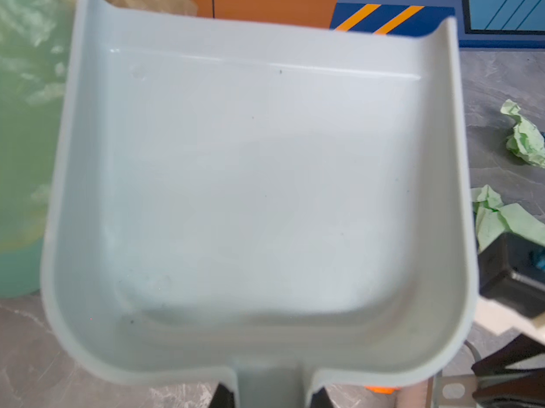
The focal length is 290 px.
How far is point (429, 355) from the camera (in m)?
0.081
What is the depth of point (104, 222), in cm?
9.9
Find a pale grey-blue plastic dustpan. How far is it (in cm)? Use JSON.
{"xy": [260, 186], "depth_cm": 10.9}
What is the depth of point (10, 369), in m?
0.275
